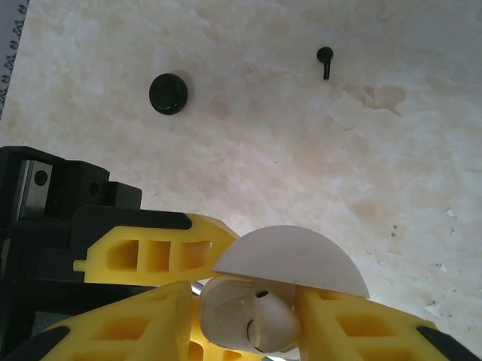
Operator: If the only one of the black earbud near (x=324, y=62) and the whitish earbud near (x=267, y=320) left unmoved is the one nearest the lens, is the whitish earbud near (x=267, y=320) left unmoved?
Robot: Yes
Operator: With one ping from a sonar on the camera, would it pick up the echo off the black earbud near (x=324, y=62) after the one off the whitish earbud near (x=267, y=320)?
Robot: Yes
